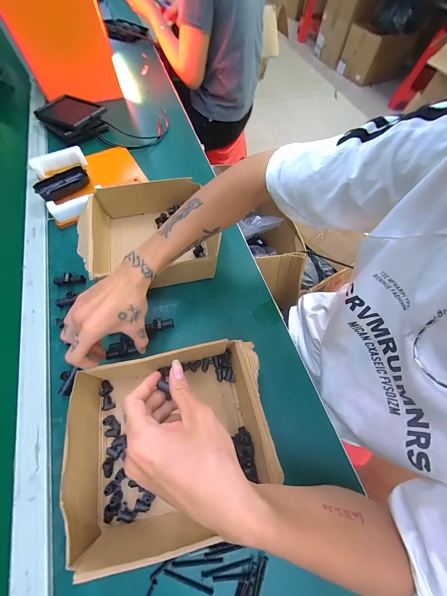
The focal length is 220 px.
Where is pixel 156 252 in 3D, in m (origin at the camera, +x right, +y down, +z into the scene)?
(-0.088, -0.060, 0.288)

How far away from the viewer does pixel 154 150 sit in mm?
609

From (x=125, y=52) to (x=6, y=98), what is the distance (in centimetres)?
48.3

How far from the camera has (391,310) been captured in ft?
0.929

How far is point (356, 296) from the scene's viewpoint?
0.298 m

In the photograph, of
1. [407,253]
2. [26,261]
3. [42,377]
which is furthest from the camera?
[26,261]

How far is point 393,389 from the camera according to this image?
11.77 inches

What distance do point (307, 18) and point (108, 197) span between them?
7.856 ft

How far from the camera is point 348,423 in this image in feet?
1.133

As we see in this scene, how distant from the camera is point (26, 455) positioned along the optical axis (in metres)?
0.303

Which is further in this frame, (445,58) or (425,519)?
(445,58)

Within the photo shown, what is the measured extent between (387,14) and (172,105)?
211.9cm

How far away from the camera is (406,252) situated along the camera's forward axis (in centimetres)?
23.5

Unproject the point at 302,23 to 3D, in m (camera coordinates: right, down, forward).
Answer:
(0.583, -2.038, 1.618)

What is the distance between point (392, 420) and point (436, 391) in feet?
0.307

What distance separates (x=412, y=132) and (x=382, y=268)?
0.430ft

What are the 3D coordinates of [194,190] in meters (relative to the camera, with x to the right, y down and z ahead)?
(-0.061, -0.229, 0.464)

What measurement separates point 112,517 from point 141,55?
1329 millimetres

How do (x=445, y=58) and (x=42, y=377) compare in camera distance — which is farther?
(x=445, y=58)

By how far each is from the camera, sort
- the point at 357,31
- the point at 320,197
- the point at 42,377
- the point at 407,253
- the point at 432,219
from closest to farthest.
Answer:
the point at 432,219, the point at 407,253, the point at 320,197, the point at 42,377, the point at 357,31

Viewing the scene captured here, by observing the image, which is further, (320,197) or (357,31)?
(357,31)

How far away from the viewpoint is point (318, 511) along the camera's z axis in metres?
0.201

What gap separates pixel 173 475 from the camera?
0.155 metres
